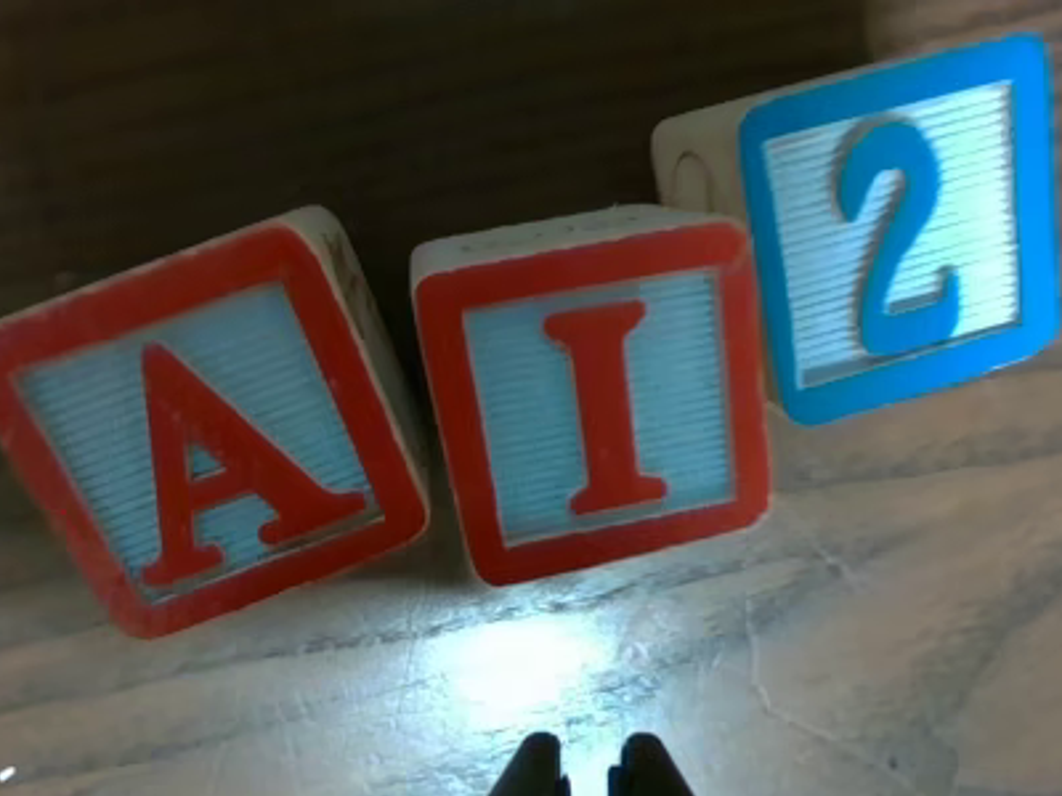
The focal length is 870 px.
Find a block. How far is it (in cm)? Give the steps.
Pixel: (189, 394)
Edge pixels: (142, 269), (262, 596)
Size in pixels = √((262 - 142)² + (596 - 269)²) = 348 px
Actual size ≈ 2.9 cm
Depth = focal length · actual size / size in pixels = 870 · 2.9 / 348 = 7.2 cm
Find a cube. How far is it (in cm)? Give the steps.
Pixel: (585, 309)
Edge pixels: (437, 418), (758, 358)
Size in pixels = √((758 - 437)² + (418 - 358)²) = 327 px
Actual size ≈ 3.0 cm
Depth = focal length · actual size / size in pixels = 870 · 3.0 / 327 = 8.0 cm
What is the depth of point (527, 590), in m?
0.117
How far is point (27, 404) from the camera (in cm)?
6.9
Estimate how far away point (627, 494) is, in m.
0.082
